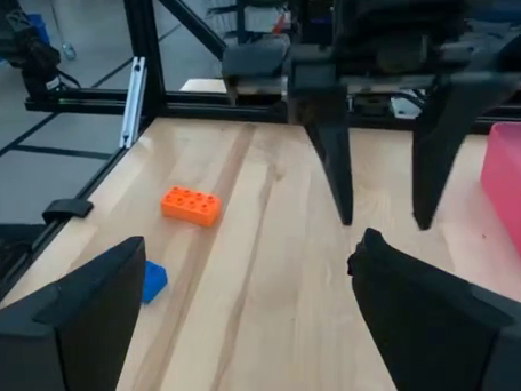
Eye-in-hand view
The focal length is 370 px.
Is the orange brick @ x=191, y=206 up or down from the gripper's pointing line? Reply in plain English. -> The gripper should go down.
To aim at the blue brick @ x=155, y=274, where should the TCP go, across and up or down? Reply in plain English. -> Translate 0.060 meters left and 0.137 meters down.
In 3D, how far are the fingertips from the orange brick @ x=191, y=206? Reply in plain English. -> Looks like 0.303 meters.
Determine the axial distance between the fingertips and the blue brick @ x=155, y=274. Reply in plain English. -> 0.192 meters along the approach axis.
